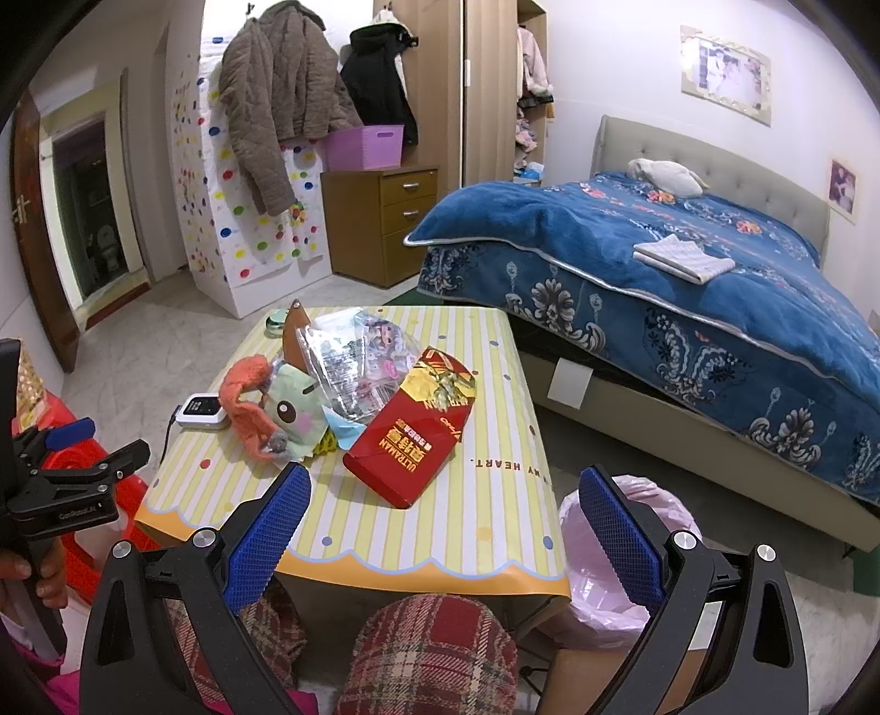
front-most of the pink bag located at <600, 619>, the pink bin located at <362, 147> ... the pink bag
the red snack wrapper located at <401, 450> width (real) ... 0.080 m
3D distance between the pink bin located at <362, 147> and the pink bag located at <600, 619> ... 1.740 m
